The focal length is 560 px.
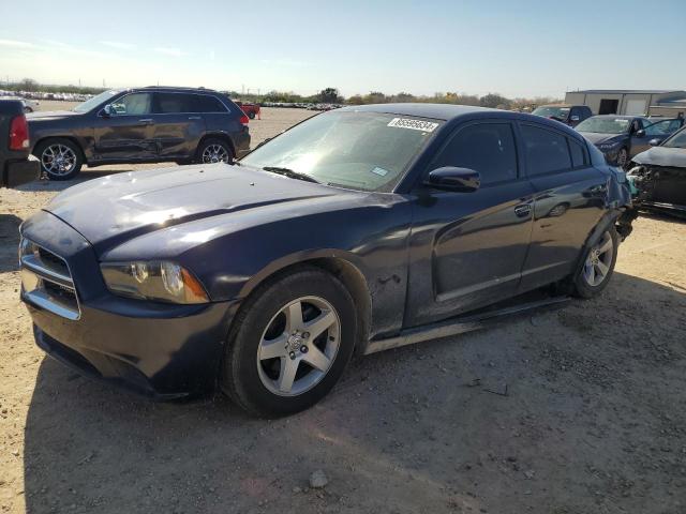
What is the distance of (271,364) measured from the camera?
293 cm

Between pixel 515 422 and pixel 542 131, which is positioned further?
pixel 542 131

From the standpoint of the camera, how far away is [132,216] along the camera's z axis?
2861mm

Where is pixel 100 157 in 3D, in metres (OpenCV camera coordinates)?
(-4.36, -1.78, 10.11)

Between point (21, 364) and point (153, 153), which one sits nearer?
point (21, 364)

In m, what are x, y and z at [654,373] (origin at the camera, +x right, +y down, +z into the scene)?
(2.09, 0.78, 3.78)

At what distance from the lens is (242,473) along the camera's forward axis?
8.30 feet

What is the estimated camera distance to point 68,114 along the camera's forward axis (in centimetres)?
984

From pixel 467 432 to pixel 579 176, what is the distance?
253 cm

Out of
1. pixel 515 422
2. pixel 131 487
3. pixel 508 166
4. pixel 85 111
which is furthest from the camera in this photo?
pixel 85 111

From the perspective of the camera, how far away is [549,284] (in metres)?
4.71

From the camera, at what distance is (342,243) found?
9.58ft

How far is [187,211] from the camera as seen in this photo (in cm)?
289

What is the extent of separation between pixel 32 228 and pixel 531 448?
2850 millimetres

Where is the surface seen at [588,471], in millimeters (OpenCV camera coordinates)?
(1179, 1030, 2699)

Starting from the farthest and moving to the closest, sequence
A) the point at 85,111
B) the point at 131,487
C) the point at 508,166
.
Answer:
1. the point at 85,111
2. the point at 508,166
3. the point at 131,487

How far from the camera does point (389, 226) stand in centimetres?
312

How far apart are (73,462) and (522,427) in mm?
2236

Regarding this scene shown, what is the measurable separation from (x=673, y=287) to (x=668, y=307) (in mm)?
694

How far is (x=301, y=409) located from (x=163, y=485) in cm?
80

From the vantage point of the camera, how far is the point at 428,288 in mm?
3398

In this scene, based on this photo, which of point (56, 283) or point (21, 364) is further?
point (21, 364)

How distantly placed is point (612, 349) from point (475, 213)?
5.09 feet
